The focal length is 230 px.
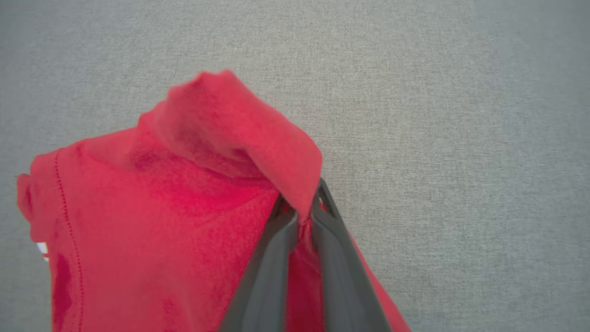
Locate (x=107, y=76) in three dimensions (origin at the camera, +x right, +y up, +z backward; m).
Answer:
(-0.169, 0.081, -0.200)

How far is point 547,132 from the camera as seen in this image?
0.18m

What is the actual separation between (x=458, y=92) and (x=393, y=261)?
6.02 inches

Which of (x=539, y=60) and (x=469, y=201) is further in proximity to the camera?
(x=539, y=60)

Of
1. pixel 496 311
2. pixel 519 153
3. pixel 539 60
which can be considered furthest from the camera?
pixel 539 60

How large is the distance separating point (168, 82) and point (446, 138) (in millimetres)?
237

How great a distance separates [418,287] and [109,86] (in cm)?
29.7

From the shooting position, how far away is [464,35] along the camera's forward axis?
0.707 feet

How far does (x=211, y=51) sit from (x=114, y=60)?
0.306 ft

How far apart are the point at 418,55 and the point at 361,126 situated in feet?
0.31

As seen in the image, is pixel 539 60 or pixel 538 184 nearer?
pixel 538 184

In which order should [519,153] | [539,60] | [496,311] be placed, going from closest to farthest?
[496,311] → [519,153] → [539,60]

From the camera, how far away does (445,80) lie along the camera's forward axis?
196mm

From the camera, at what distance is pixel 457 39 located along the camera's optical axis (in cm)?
21.3

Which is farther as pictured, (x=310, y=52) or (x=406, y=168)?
(x=310, y=52)

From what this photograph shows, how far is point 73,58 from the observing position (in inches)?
8.21

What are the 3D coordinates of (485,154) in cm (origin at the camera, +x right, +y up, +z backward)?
(15.1, 0.9, -17.6)

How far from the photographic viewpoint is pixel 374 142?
17.9 centimetres

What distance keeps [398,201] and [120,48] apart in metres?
0.28

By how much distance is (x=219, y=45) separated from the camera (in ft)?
0.68

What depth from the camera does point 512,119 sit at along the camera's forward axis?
186 mm

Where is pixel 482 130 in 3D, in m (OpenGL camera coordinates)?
(0.154, 0.029, -0.182)

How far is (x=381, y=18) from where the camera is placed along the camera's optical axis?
220mm
